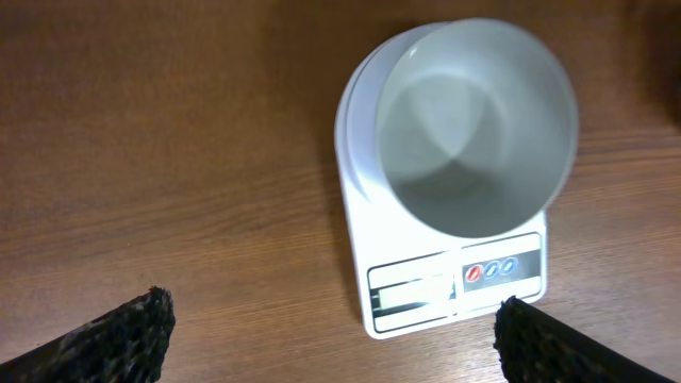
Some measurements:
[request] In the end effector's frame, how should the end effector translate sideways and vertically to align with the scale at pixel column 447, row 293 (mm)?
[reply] right 83 mm and down 116 mm
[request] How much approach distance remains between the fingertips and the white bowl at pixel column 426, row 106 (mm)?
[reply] approx. 160 mm
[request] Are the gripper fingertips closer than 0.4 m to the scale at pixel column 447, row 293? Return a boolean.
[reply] true
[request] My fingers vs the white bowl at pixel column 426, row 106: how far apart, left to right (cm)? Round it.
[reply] right 6 cm
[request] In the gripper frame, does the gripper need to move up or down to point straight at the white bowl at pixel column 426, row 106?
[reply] up
